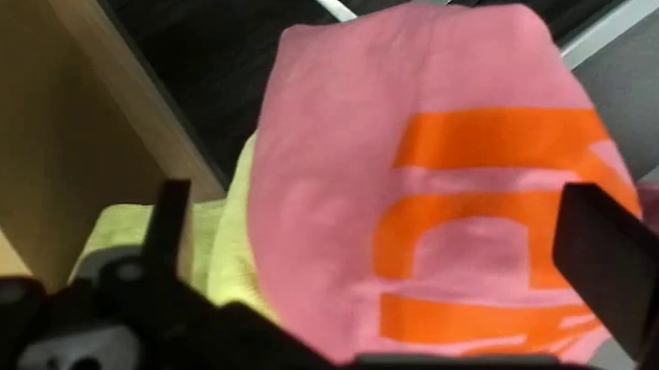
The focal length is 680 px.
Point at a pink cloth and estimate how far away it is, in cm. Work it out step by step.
Pixel: (425, 65)
Edges: (251, 182), (631, 182)
Size in the image = 631 - 251 = 380 px
True size: about 13.8 cm
Depth = focal length * true size / size in the image = 680 * 13.8 / 380 = 24.7 cm
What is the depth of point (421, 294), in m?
0.22
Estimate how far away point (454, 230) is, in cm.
22.1
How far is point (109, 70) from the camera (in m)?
0.60
